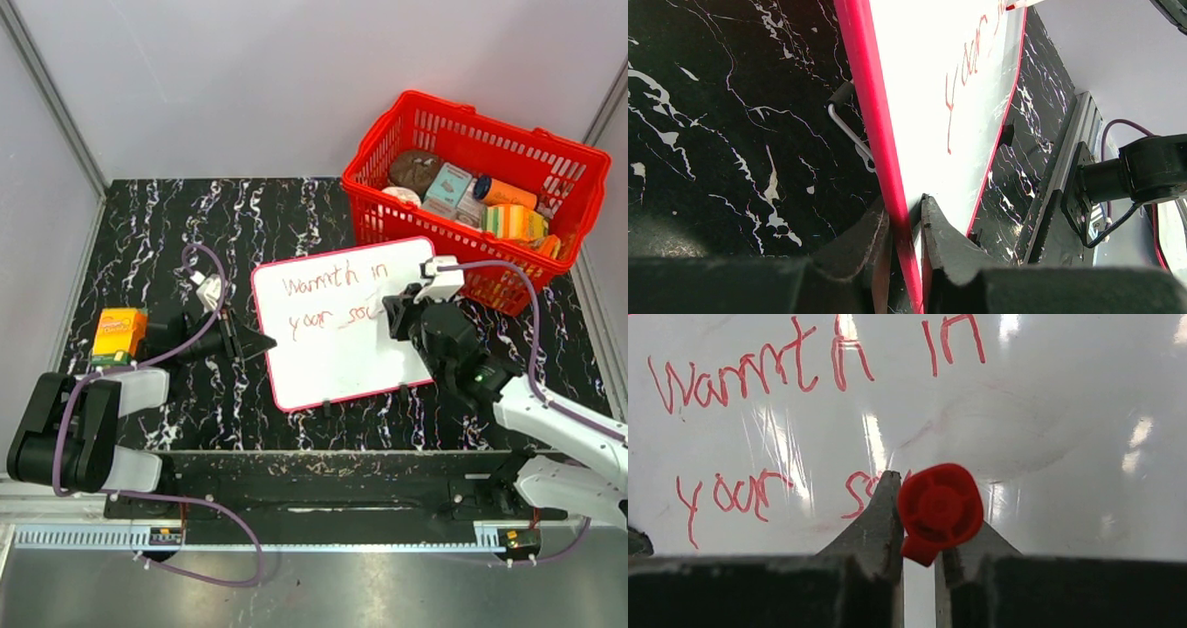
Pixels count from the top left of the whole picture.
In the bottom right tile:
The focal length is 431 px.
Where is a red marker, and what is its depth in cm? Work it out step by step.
Location: (938, 507)
Edge pixels: (936, 465), (944, 550)
Apparent size = sqrt((944 - 936)^2 + (550 - 465)^2) = 85 px
Physical size: about 1.6 cm
Depth = focal length * physical size / apparent size = 431 * 1.6 / 85 = 8.1 cm
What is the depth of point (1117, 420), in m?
0.192
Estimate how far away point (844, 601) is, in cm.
3.5
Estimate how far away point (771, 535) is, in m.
0.249
